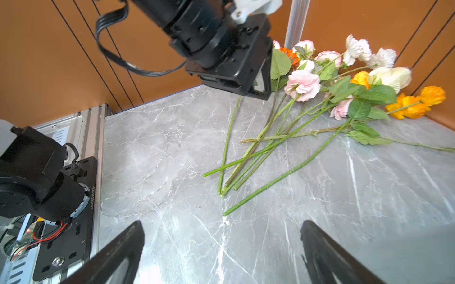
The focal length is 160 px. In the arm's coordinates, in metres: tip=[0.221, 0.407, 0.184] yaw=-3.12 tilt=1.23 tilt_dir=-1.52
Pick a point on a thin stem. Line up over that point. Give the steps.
Thin stem: at (305, 163)
Spot straight below the gripper: (230, 268)
Error right in the image ≈ 0.155 m
Error up in the image ≈ 0.150 m
Image right, in the arm's axes = (cos(yaw), sin(yaw)) = (cos(-3.12), sin(-3.12)) = (-1.000, -0.022)
Image up, in the arm's axes = (-sin(yaw), cos(yaw)) = (0.022, -1.000)
Move = error right × image right + error up × image up = 0.155 × (-1.000, -0.022) + 0.150 × (0.022, -1.000) = (-0.152, -0.153) m
Goal = tip + move = (0.221, 0.407) + (-0.152, -0.153) = (0.069, 0.254) m
Distance to move = √((-0.152)² + (-0.153)²) = 0.216 m
Lined up to begin with (within 0.02 m)? 0.216 ≥ 0.02, so no
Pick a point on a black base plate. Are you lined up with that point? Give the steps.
Black base plate: at (71, 246)
Spot straight below the gripper: (230, 268)
Error right in the image ≈ -0.246 m
Error up in the image ≈ 0.029 m
Image right, in the arm's axes = (cos(yaw), sin(yaw)) = (cos(-3.12), sin(-3.12)) = (-1.000, -0.022)
Image up, in the arm's axes = (-sin(yaw), cos(yaw)) = (0.022, -1.000)
Move = error right × image right + error up × image up = -0.246 × (-1.000, -0.022) + 0.029 × (0.022, -1.000) = (0.247, -0.024) m
Goal = tip + move = (0.221, 0.407) + (0.247, -0.024) = (0.468, 0.383) m
Distance to move = √(0.247² + (-0.024)²) = 0.248 m
Lined up (within 0.02 m)? 0.248 ≥ 0.02, so no
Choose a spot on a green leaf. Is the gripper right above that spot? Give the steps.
Green leaf: at (359, 108)
Spot straight below the gripper: (230, 268)
Error right in the image ≈ 0.305 m
Error up in the image ≈ 0.258 m
Image right, in the arm's axes = (cos(yaw), sin(yaw)) = (cos(-3.12), sin(-3.12)) = (-1.000, -0.022)
Image up, in the arm's axes = (-sin(yaw), cos(yaw)) = (0.022, -1.000)
Move = error right × image right + error up × image up = 0.305 × (-1.000, -0.022) + 0.258 × (0.022, -1.000) = (-0.299, -0.265) m
Goal = tip + move = (0.221, 0.407) + (-0.299, -0.265) = (-0.078, 0.142) m
Distance to move = √((-0.299)² + (-0.265)²) = 0.400 m
Lined up (within 0.02 m)? 0.400 ≥ 0.02, so no
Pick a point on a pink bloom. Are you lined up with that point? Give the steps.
Pink bloom: at (304, 81)
Spot straight below the gripper: (230, 268)
Error right in the image ≈ 0.192 m
Error up in the image ≈ 0.319 m
Image right, in the arm's axes = (cos(yaw), sin(yaw)) = (cos(-3.12), sin(-3.12)) = (-1.000, -0.022)
Image up, in the arm's axes = (-sin(yaw), cos(yaw)) = (0.022, -1.000)
Move = error right × image right + error up × image up = 0.192 × (-1.000, -0.022) + 0.319 × (0.022, -1.000) = (-0.185, -0.323) m
Goal = tip + move = (0.221, 0.407) + (-0.185, -0.323) = (0.036, 0.084) m
Distance to move = √((-0.185)² + (-0.323)²) = 0.372 m
Lined up (within 0.02 m)? 0.372 ≥ 0.02, so no
